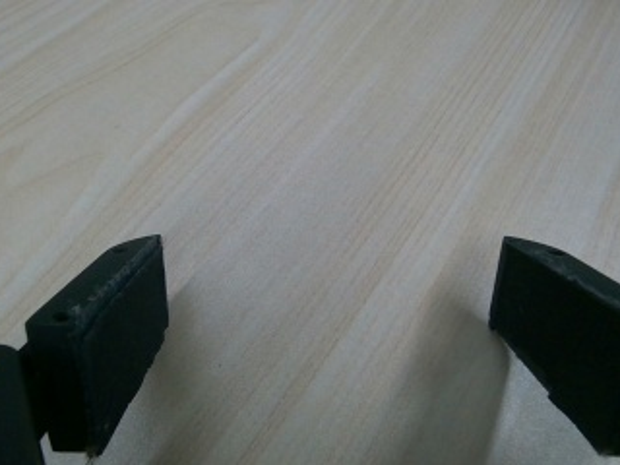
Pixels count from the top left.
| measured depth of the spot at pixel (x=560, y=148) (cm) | 13.5 |
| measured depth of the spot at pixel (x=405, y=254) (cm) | 11.4 |
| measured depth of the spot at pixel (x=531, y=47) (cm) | 15.7 |
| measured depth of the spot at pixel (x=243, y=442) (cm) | 9.0 |
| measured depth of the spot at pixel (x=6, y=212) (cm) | 11.4 |
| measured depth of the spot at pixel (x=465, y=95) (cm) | 14.4 |
